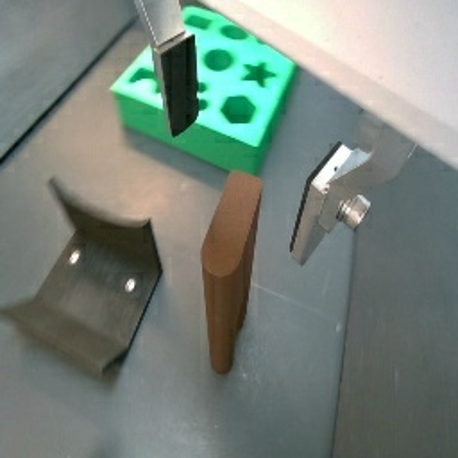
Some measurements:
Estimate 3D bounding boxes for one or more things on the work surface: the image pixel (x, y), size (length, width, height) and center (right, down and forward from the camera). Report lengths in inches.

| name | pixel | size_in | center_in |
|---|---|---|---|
| brown wooden block | [228, 245] | [2.4, 1.0, 5.9] | [0.1, 1.6, 9.1] |

